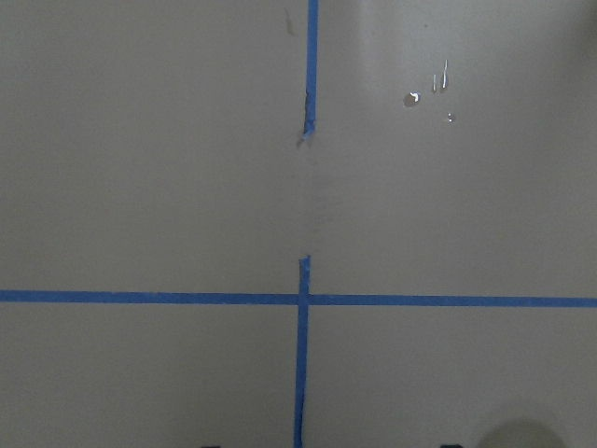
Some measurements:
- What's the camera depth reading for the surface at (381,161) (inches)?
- I'd estimate 16.7 inches.
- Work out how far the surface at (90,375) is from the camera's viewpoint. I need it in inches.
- That's 14.3 inches.
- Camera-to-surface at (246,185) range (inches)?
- I'd say 15.8 inches.
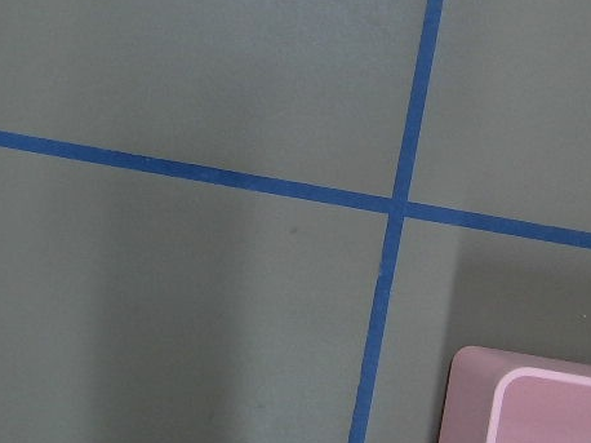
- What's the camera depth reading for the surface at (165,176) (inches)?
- I'd estimate 14.9 inches.
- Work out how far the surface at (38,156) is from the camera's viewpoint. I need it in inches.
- That's 14.9 inches.
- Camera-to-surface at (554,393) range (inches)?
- I'd say 14.9 inches.
